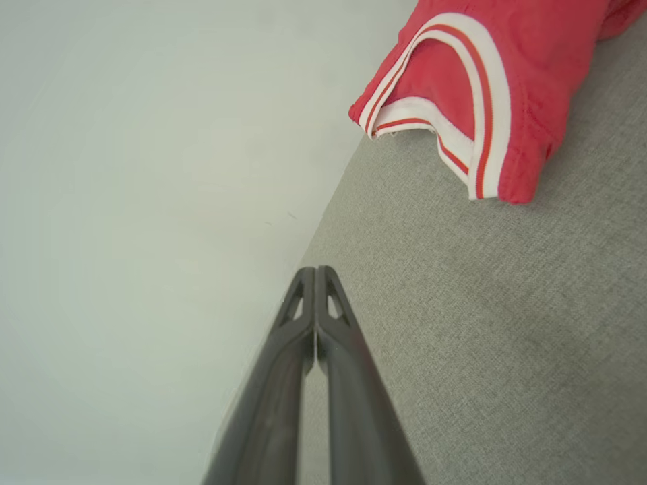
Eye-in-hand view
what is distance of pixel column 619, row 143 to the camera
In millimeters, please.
149

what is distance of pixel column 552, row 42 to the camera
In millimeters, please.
140

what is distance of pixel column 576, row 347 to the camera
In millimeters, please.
135

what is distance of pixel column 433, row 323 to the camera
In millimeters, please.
209

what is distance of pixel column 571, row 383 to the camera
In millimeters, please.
131

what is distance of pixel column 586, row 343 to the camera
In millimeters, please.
132

